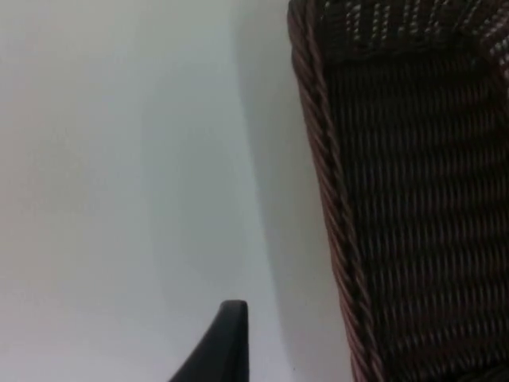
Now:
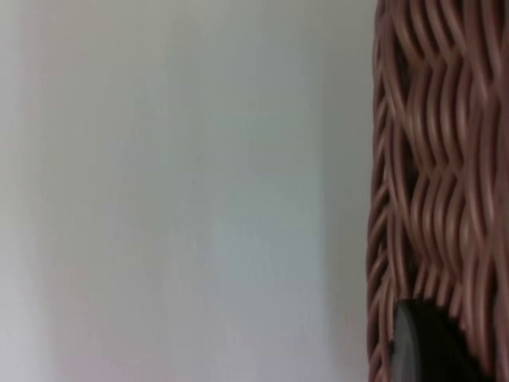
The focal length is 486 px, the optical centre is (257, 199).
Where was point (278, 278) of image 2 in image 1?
out of view
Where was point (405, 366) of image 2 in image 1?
on the gripper
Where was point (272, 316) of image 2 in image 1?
out of view
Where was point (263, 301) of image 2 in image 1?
out of view
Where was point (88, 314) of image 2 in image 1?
out of view
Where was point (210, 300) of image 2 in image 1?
out of view
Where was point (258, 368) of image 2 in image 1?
out of view
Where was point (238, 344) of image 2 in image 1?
out of view
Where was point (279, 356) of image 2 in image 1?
out of view
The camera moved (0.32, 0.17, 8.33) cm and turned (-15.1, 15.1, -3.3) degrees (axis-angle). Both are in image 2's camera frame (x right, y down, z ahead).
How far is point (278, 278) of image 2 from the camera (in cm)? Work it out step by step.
Same point in image 1: out of view, so can't triangulate
Estimated depth ~ 27.4 cm
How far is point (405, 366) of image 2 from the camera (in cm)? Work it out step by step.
Same point in image 1: it moves with the camera, so can't triangulate
Estimated depth ~ 10.8 cm
